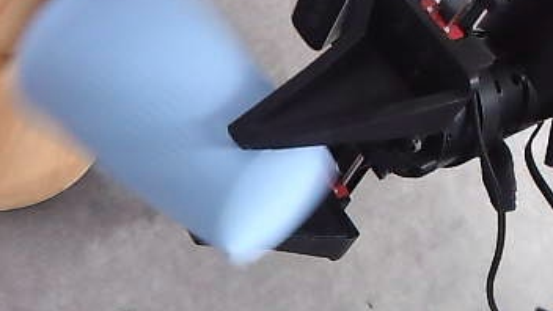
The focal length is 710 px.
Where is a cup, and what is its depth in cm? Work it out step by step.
Location: (131, 62)
Endpoints: (112, 175), (242, 45)
Apparent span = √((242 − 112)² + (175 − 45)²) = 184 px
Real span ≈ 6.9 cm
Distance from the camera = focal length × real span ÷ apparent span = 710 × 6.9 ÷ 184 = 26.6 cm
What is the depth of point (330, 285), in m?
0.518
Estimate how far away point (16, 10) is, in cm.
32.9
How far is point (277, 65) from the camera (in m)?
0.566
